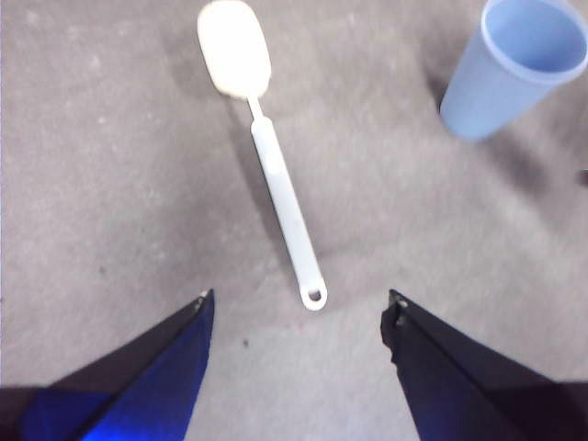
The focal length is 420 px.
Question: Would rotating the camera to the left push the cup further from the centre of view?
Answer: Yes

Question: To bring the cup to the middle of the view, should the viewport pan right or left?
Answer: Right

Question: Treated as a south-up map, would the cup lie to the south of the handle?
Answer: Yes

